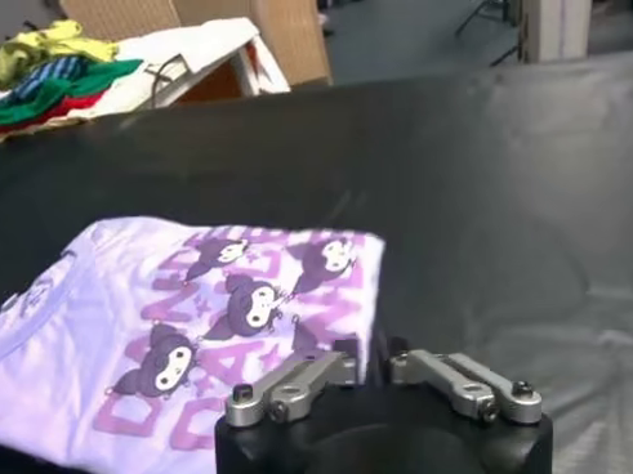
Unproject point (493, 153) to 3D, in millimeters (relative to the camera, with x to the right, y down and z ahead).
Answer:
(159, -75, 371)

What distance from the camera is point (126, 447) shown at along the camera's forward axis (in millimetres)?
227

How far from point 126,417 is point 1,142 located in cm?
83.7

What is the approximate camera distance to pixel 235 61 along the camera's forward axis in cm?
122.4

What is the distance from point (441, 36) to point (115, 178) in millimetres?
3031

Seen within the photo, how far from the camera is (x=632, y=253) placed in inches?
9.90

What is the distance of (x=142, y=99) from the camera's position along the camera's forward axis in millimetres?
880

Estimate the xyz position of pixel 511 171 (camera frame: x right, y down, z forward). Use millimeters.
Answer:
(164, -55, 345)

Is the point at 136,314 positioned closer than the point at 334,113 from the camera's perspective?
Yes

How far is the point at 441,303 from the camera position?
0.266 metres

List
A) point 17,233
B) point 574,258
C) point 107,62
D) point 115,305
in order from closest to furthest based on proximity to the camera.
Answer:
1. point 574,258
2. point 115,305
3. point 17,233
4. point 107,62

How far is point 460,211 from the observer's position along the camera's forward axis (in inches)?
12.86

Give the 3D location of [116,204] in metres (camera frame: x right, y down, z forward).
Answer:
(-0.230, -0.038, 0.509)

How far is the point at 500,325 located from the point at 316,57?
106.13 inches

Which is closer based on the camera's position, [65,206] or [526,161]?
[526,161]

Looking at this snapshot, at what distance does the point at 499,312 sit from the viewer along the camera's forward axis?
0.248 meters

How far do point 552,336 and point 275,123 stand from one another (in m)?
0.429

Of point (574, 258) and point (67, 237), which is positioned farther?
point (67, 237)

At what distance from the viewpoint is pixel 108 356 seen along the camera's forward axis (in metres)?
0.272

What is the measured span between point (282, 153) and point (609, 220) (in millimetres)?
327

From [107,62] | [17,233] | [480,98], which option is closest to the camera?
[480,98]

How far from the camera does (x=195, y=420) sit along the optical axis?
0.228 metres

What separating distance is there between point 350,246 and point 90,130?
640 mm
